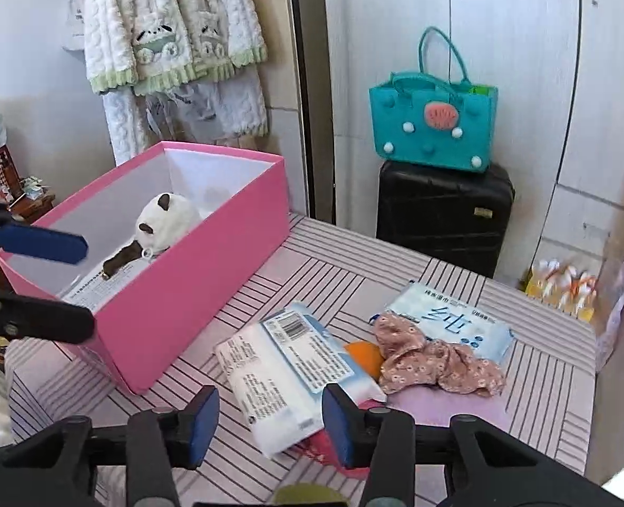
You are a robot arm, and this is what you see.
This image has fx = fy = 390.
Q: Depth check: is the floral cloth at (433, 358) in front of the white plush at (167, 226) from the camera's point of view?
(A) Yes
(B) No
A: A
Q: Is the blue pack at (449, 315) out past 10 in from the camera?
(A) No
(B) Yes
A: B
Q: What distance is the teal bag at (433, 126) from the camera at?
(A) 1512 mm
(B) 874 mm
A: B
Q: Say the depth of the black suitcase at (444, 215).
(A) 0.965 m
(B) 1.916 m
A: A
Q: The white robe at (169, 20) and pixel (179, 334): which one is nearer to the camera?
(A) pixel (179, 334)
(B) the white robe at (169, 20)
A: A
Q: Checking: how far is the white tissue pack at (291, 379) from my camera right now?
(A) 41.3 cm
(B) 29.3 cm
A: B
